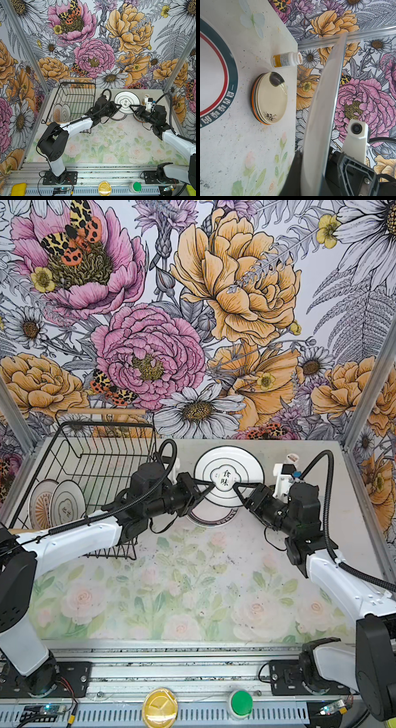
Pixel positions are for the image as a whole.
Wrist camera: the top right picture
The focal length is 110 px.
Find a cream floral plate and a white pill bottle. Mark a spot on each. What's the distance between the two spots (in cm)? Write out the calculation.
Cream floral plate: at (271, 98), depth ≈ 35.8 cm
White pill bottle: at (286, 60), depth ≈ 38.2 cm
Difference in the image plane ≈ 13.2 cm
Depth difference = 38.2 − 35.8 = 2.4 cm
Total distance = √(difference in the image plane² + depth difference²) = √(13.2² + 2.4²) = 13.4 cm
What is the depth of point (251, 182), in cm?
30.8
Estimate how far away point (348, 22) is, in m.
0.521
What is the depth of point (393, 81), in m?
0.534
